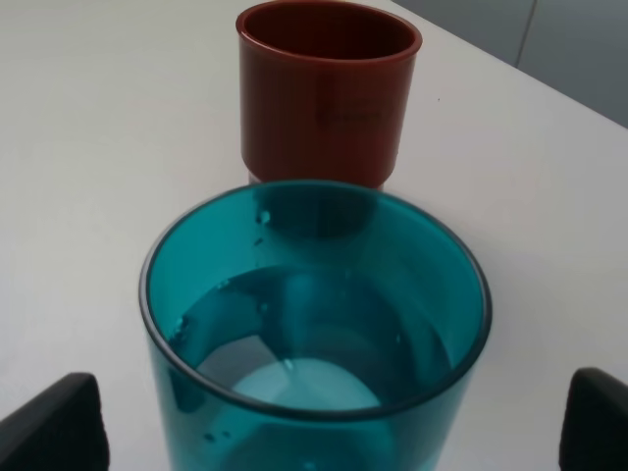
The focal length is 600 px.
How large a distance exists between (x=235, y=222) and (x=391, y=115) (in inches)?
5.24

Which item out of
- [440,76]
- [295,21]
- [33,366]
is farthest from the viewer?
[440,76]

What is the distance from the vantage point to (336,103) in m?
0.246

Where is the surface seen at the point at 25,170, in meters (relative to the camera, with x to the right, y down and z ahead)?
(-0.157, -0.036, 0.326)

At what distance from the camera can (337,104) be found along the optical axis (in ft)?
0.808

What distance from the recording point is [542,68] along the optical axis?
1.980 ft

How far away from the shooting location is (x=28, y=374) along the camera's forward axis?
0.229m

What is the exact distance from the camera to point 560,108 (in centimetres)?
41.7

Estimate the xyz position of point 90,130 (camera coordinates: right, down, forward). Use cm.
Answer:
(-13.5, -6.3, 36.0)

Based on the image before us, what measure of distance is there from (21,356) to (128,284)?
0.052m

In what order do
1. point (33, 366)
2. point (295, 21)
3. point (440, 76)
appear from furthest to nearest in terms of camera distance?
point (440, 76) → point (295, 21) → point (33, 366)

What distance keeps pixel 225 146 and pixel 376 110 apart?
130mm

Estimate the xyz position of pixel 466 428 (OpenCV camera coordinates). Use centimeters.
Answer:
(5.6, 7.1, 22.3)

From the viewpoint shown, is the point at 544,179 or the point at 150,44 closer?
the point at 544,179

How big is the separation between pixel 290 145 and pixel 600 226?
0.573ft

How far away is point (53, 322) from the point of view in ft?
0.816

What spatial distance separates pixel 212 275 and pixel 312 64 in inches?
4.50

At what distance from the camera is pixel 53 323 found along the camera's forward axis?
249mm

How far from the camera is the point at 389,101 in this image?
255 mm

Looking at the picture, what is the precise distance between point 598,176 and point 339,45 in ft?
0.565

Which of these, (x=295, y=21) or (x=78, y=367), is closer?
(x=78, y=367)

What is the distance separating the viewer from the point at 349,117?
9.90 inches

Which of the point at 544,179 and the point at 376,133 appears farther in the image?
the point at 544,179
